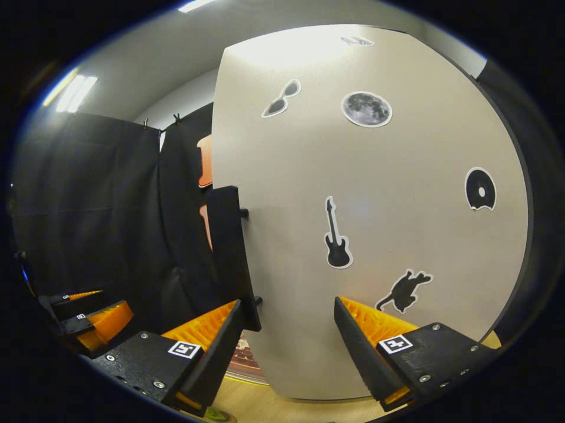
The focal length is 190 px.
For this image, determine the depth of the handle located at 231,252. [metres]
=> Around 0.131 m.
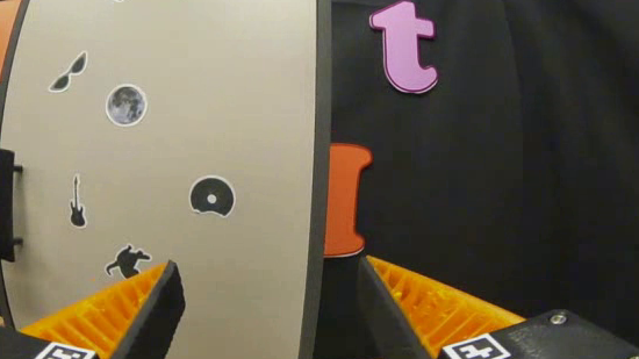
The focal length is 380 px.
For this image, determine the depth of the spot at pixel 402,1. [metres]
=> Around 1.015 m.
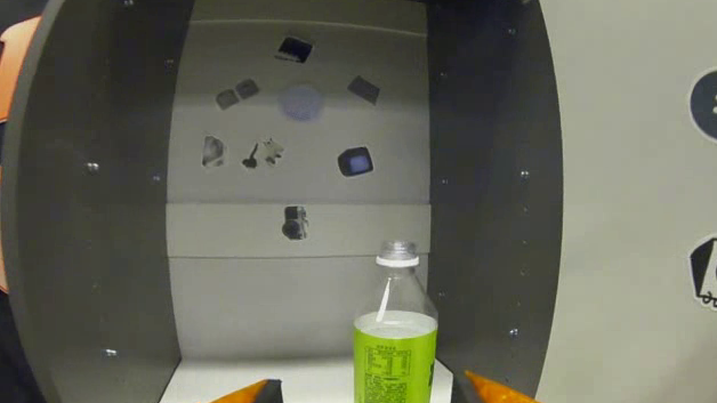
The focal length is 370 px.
For this image, determine the depth of the bottle located at 394,349. [metres]
=> Around 0.221 m.
